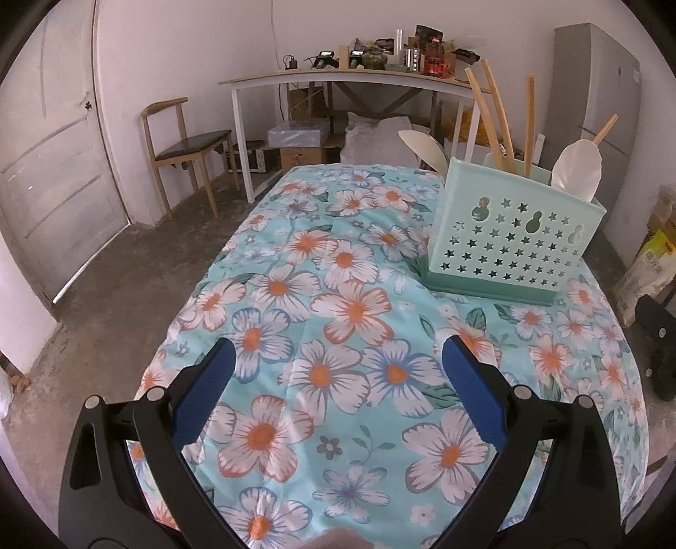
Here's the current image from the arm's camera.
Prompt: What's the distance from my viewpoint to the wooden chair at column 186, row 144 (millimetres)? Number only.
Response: 1165

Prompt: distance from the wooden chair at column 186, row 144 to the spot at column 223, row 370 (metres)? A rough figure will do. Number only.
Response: 1.55

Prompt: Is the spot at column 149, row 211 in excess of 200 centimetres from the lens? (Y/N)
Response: N

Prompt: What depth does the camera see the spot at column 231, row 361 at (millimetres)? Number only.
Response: 101

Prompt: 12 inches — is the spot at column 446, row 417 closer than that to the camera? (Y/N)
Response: Y

